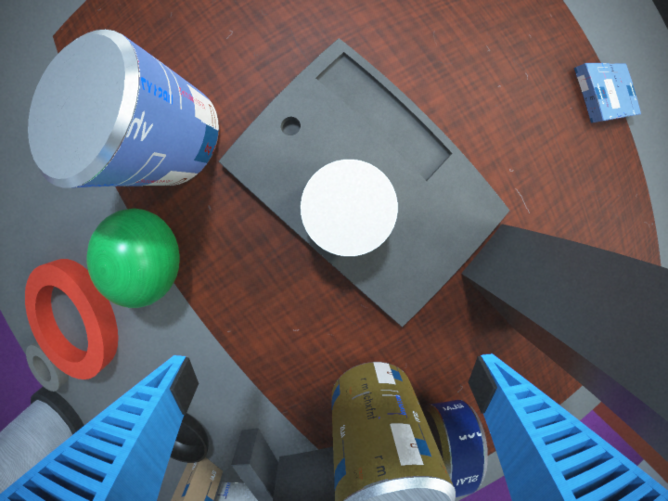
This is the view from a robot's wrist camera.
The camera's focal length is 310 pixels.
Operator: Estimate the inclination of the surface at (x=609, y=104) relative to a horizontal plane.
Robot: 0 degrees
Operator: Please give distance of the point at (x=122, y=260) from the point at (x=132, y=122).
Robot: 8.6 centimeters
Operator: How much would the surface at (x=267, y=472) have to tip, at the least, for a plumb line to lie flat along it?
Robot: 0 degrees
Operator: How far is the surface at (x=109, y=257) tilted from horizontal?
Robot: 16 degrees
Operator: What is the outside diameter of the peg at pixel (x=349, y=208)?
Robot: 5.0 centimeters
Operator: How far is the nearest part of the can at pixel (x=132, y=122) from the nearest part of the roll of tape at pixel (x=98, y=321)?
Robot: 10.6 centimeters
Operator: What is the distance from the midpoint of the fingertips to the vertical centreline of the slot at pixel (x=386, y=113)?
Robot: 12.1 centimeters
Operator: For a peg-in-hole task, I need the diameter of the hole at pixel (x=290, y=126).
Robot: 1.3 centimeters
